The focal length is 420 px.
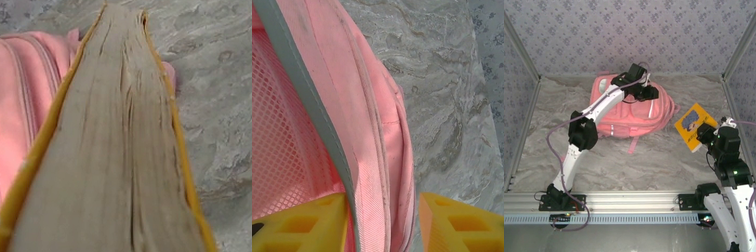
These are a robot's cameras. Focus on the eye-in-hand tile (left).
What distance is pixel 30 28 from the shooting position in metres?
0.639

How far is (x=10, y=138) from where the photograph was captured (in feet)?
1.196

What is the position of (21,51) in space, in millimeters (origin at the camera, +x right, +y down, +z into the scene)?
(-107, -76, 422)

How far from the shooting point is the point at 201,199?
1.207 ft

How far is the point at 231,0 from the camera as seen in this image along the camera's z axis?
44.6cm

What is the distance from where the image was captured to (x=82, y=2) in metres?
0.594

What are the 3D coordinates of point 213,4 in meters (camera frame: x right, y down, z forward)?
(0.095, -0.132, 0.456)

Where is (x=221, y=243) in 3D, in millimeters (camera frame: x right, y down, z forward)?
(75, 93, 342)

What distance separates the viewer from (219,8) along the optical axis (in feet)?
1.476

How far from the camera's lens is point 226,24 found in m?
0.436

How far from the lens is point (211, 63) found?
424 millimetres

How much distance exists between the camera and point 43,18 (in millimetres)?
633
